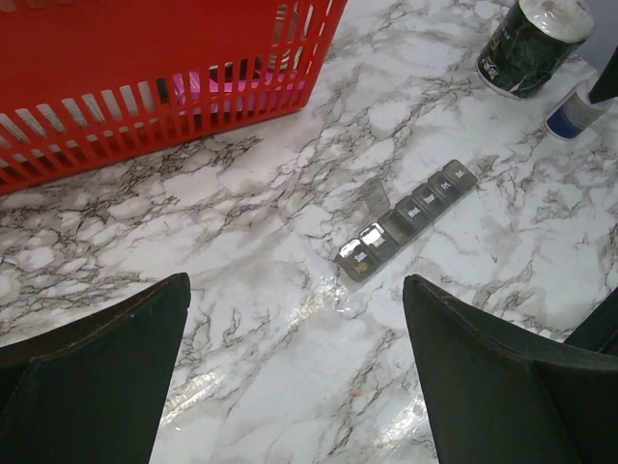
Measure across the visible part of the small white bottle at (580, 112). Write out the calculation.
Actual size ≈ 5.0 cm
Opposite edges: (566, 95), (591, 124)
Size in pixels = √((591 - 566)² + (124 - 95)²) = 38 px
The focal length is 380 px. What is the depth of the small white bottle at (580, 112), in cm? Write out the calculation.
Distance = focal length · actual size / size in pixels = 380 · 5.0 / 38 = 50.0 cm
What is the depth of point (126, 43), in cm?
27.9
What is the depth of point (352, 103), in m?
0.495
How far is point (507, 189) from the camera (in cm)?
47.3
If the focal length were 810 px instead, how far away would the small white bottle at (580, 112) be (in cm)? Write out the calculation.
Distance = focal length · actual size / size in pixels = 810 · 5.0 / 38 = 106.6 cm
